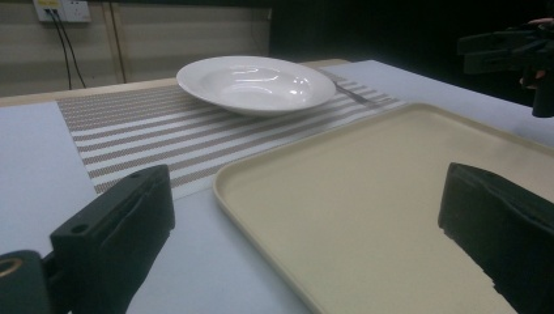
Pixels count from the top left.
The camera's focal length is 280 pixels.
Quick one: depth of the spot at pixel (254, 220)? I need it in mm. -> 207
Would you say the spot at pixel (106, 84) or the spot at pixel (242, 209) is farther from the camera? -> spot at pixel (106, 84)
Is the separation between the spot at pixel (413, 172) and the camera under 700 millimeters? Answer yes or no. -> yes
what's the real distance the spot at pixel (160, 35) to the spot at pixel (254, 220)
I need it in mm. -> 1469
